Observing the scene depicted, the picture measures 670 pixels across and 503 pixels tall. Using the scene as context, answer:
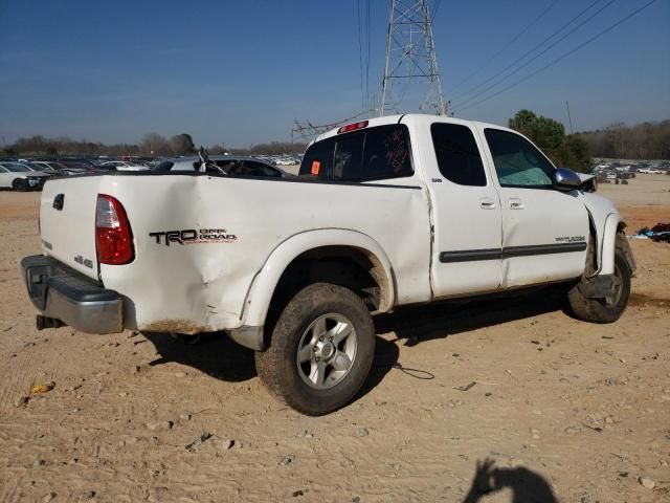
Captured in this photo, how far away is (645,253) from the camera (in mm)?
9180

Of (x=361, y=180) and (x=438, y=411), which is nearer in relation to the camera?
(x=438, y=411)

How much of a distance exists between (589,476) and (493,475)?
0.49 m

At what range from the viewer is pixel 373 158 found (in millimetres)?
4543

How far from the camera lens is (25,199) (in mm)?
23125

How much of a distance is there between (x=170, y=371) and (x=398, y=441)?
77.2 inches

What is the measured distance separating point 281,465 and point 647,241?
980 cm

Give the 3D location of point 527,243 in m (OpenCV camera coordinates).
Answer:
(1.65, -0.07, 4.56)

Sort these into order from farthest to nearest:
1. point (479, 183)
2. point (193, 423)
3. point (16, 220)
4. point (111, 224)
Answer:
point (16, 220), point (479, 183), point (193, 423), point (111, 224)

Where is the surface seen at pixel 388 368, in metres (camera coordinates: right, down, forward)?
(0.43, 0.94, 4.27)

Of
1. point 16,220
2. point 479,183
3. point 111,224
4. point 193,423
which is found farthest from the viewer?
point 16,220

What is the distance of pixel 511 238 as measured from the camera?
4434 millimetres

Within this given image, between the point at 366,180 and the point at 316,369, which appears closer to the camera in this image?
the point at 316,369

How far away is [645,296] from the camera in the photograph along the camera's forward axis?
6.47 metres

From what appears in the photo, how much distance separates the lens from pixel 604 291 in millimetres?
5094

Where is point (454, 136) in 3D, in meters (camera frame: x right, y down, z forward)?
(1.00, -0.95, 4.41)

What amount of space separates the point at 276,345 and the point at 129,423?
3.55ft

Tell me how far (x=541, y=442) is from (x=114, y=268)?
261 cm

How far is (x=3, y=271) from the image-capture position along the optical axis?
25.1 ft

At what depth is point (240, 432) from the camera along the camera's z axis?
10.7 ft

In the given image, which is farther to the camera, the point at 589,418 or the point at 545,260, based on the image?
the point at 545,260

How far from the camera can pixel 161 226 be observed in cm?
283

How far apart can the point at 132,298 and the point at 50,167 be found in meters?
34.7
